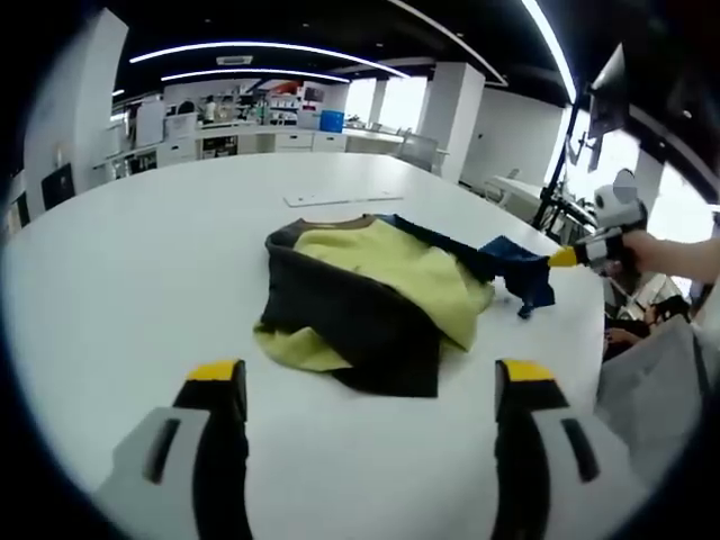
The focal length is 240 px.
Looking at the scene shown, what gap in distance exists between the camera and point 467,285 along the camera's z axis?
288 mm

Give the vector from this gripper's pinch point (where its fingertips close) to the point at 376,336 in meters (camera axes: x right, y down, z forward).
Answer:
(0.008, 0.003, 0.051)

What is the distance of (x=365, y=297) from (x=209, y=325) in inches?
6.05

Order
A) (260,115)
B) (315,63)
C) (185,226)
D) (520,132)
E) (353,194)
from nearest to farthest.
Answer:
(185,226) < (353,194) < (520,132) < (260,115) < (315,63)

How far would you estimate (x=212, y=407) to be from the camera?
60mm

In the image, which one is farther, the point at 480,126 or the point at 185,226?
the point at 480,126

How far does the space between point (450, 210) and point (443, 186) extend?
0.295 metres

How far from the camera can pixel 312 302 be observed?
0.200m

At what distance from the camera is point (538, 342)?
24.5cm

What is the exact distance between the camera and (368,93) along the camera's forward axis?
5.703m

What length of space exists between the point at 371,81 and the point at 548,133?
16.413 feet

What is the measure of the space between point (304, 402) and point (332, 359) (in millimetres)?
42

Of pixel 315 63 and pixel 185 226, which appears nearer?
pixel 185 226

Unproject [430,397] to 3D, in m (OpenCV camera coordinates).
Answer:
(0.052, 0.112, 0.176)

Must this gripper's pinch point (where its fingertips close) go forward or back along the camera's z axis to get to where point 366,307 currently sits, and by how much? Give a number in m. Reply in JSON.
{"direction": "forward", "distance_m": 0.062}

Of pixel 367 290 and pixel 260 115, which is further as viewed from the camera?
pixel 260 115

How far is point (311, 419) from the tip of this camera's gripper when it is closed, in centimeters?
7.7

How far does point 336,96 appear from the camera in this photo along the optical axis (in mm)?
5925

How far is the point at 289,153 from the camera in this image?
33.30 inches

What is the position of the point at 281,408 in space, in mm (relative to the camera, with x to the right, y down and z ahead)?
(-65, 107, 146)

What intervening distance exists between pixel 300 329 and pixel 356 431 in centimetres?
9.4

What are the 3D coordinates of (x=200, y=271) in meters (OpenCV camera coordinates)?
(-0.207, 0.007, 0.241)

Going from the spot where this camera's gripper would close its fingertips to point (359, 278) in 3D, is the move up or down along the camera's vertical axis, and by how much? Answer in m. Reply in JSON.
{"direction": "up", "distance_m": 0.040}

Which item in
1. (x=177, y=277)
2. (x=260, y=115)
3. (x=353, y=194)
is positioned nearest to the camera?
(x=177, y=277)

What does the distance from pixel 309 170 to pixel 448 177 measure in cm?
431.1

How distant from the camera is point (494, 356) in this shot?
222 mm

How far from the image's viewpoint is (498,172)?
14.190 feet
